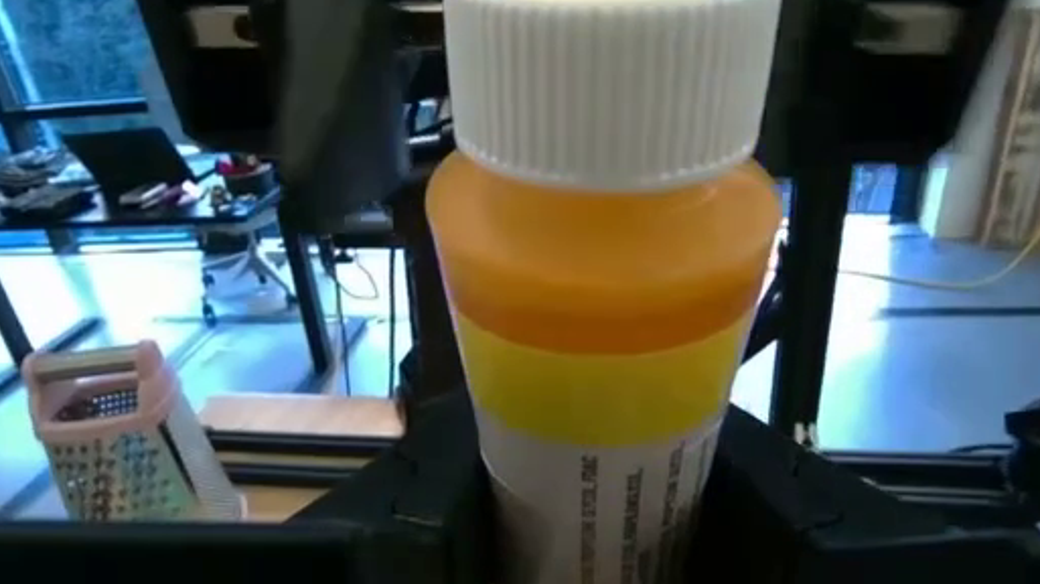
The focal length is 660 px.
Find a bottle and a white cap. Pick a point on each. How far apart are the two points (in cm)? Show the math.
Bottle: pixel (603, 203), depth ≈ 5.2 cm
White cap: pixel (609, 63), depth ≈ 4.5 cm
Offset in the image plane ≈ 0.9 cm
Depth offset = 5.2 − 4.5 = 0.7 cm
Total distance = √(offset in the image plane² + depth offset²) = √(0.9² + 0.7²) = 1.1 cm
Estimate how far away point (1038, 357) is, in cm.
230.0
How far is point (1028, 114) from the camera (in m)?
2.875
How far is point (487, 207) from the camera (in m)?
0.055
